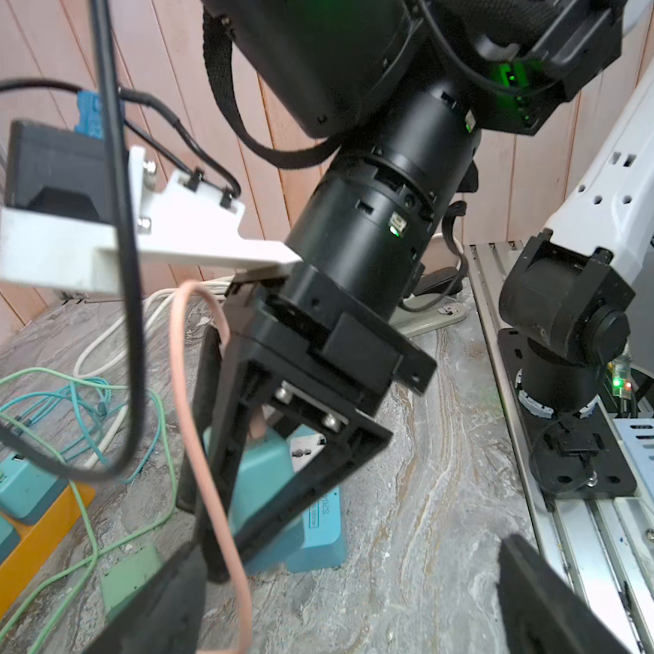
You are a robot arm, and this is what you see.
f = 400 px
Operator: Should the TCP slide left or right to align with the blue power strip located at (323, 520)? Use a full sentence.
Robot: The lateral correction needed for the blue power strip located at (323, 520) is to the left.
Operator: Along the approach direction, how far must the gripper still advance to reach the blue power strip located at (323, 520)? I need it in cm. A rough figure will do. Use a full sentence.
Robot: The forward distance from the fingertips along the gripper's pointing direction to the blue power strip located at (323, 520) is 14 centimetres.
